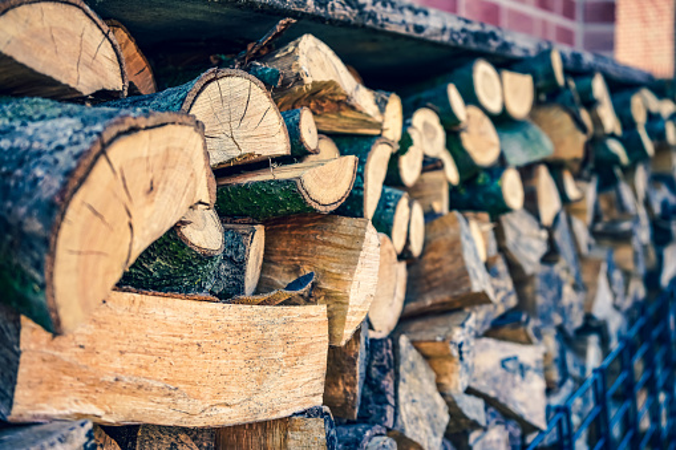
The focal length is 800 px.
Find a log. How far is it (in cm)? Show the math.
Position in the image: (226, 116)
Edges: (109, 102), (288, 140)
Size in pixels = √((288 − 109)² + (140 − 102)²) = 183 px
Real size ≈ 24.6 cm
Distance from the camera = focal length × real size / size in pixels = 800 × 24.6 / 183 = 107.5 cm
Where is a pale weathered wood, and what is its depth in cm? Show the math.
Position in the image: (330, 264)
Edges: (272, 221), (369, 304)
Size in pixels = √((369 − 272)² + (304 − 221)²) = 128 px
Real size ≈ 18.5 cm
Distance from the camera = focal length × real size / size in pixels = 800 × 18.5 / 128 = 115.6 cm
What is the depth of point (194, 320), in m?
0.970
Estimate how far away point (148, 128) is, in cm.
85.2
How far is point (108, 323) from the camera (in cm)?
91.4
